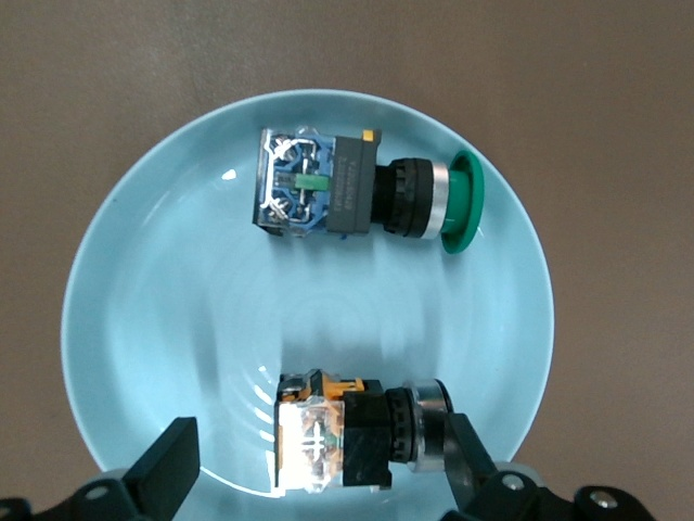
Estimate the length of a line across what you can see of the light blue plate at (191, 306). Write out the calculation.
Real size ≈ 18.1 cm
Opposite edges: (64, 305), (551, 305)
Size in pixels = 551 - 64 = 487 px
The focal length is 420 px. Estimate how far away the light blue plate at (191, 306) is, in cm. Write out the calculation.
Depth = focal length * real size / size in pixels = 420 * 18.1 / 487 = 15.6 cm
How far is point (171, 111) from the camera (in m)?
0.160
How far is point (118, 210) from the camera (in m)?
0.145
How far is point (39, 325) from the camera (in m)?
0.160
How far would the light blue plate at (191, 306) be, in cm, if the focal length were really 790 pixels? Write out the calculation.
Depth = focal length * real size / size in pixels = 790 * 18.1 / 487 = 29.4 cm
